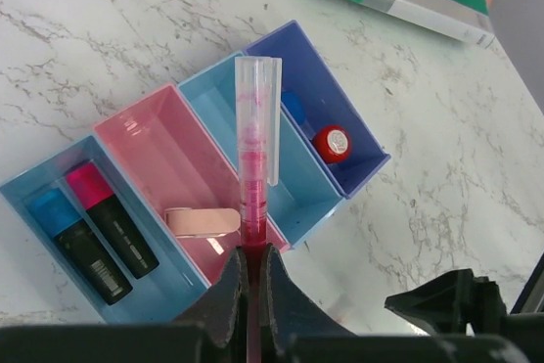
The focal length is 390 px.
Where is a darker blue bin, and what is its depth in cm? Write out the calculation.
Location: (307, 76)
Edges: (268, 35), (368, 179)
Span in the image = sqrt((368 - 268)^2 + (179 - 35)^2) = 175 px
Physical span ≈ 16.7 cm
Depth = focal length * physical span / span in the image = 390 * 16.7 / 175 = 37.2 cm
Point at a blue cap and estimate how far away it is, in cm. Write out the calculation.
Location: (51, 208)
Edges: (42, 195), (65, 228)
Span in the image = sqrt((65 - 42)^2 + (228 - 195)^2) = 40 px
Physical span ≈ 3.2 cm
Depth = focal length * physical span / span in the image = 390 * 3.2 / 40 = 31.2 cm
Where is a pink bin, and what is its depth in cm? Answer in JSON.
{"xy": [159, 145], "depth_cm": 36.4}
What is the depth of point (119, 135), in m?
0.343
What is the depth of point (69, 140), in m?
0.337
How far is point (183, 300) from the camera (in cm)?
35.3
